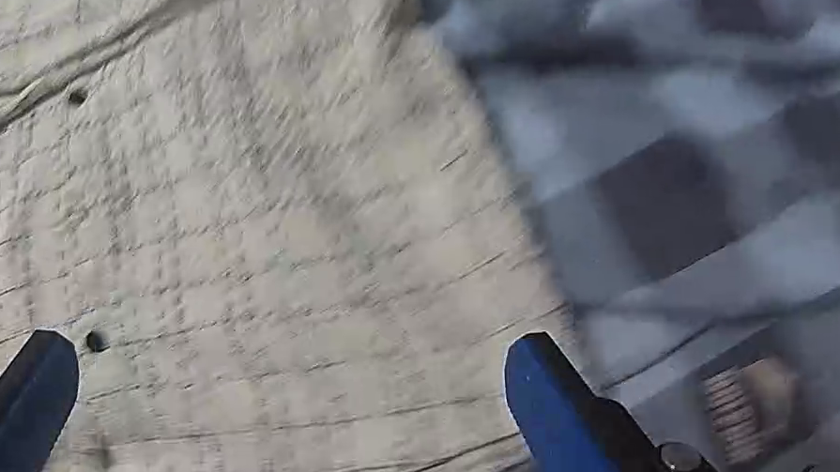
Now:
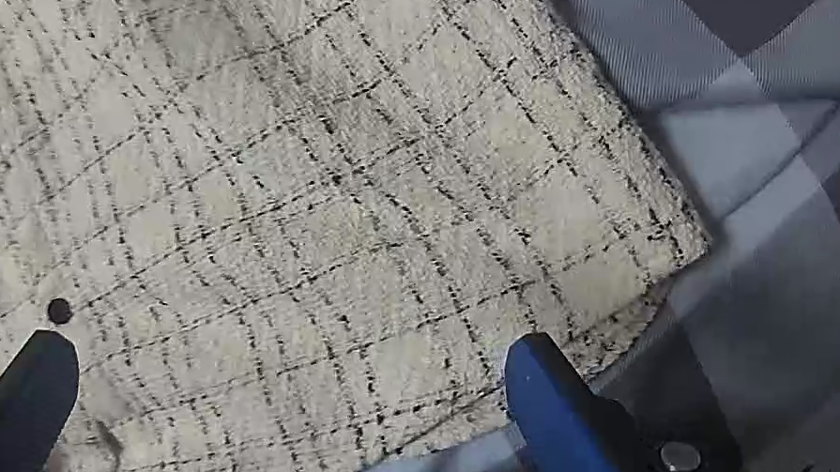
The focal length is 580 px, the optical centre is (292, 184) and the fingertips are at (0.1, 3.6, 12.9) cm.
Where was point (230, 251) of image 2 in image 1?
[265, 333]
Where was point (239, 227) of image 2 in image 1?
[277, 318]
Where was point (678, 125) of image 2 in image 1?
[595, 318]
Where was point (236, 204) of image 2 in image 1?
[279, 301]
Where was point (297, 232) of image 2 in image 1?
[320, 332]
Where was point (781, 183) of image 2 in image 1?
[657, 369]
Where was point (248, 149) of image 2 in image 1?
[302, 266]
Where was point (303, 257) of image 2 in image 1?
[320, 350]
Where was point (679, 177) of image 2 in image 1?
[584, 352]
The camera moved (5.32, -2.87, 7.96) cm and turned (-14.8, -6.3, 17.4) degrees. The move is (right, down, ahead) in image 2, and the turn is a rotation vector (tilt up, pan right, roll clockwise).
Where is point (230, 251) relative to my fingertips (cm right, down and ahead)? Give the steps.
Match in image 1: (265, 333)
Lens distortion: small
With the camera's turn undone = (265, 333) rotated by (14.8, 6.3, -17.4) degrees = (350, 174)
Disparity in x = 350 − 230 = 120 px
Pixels from centre = 350 − 292 = 58 px
Depth = (focal length × move right − pixels from centre × move ahead) ÷ disparity = (580 × 5.32 − 58 × 7.96) ÷ 120 = (3085.6 − 461.68) ÷ 120 = 2623.92 ÷ 120 = 21.9 cm
Right of the camera = (x − centre x) × depth ÷ focal length = (230 − 292) × 21.9 ÷ 580 = -2.3 cm
Down from the camera = (y − centre y) × depth ÷ focal length = (251 − 184) × 21.9 ÷ 580 = 2.5 cm
Offset = (right, down, depth) − fingertips = (-2.3, 2.5, 21.9) − (0.1, 3.6, 12.9) = (-2.4, -1.1, 9.0) cm
If I closed now, would that point be between the fingertips? no
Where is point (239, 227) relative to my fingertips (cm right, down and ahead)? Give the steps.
Match in image 1: (277, 318)
Lens distortion: small
With the camera's turn undone = (277, 318) rotated by (14.8, 6.3, -17.4) degrees = (357, 157)
Disparity in x = 357 − 239 = 118 px
Pixels from centre = 357 − 292 = 65 px
Depth = (focal length × move right − pixels from centre × move ahead) ÷ disparity = (580 × 5.32 − 65 × 7.96) ÷ 118 = (3085.6 − 517.4) ÷ 118 = 2568.2 ÷ 118 = 21.8 cm
Right of the camera = (x − centre x) × depth ÷ focal length = (239 − 292) × 21.8 ÷ 580 = -2.0 cm
Down from the camera = (y − centre y) × depth ÷ focal length = (227 − 184) × 21.8 ÷ 580 = 1.6 cm
Offset = (right, down, depth) − fingertips = (-2.0, 1.6, 21.8) − (0.1, 3.6, 12.9) = (-2.1, -2.0, 8.9) cm
If I closed now, would that point be between the fingertips? no
